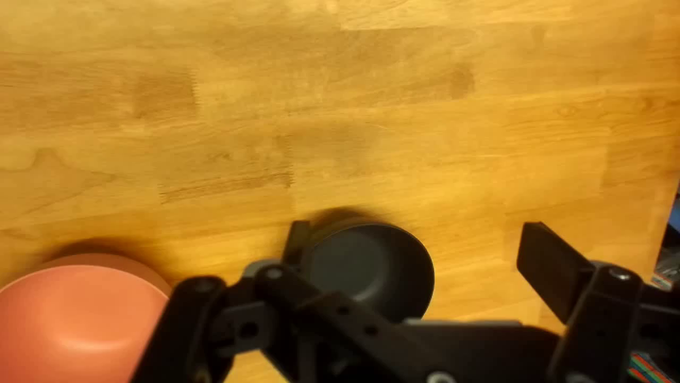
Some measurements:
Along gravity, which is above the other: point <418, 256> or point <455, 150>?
Point <418, 256>.
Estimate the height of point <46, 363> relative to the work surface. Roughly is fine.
0.02 m.
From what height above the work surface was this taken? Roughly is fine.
0.39 m.
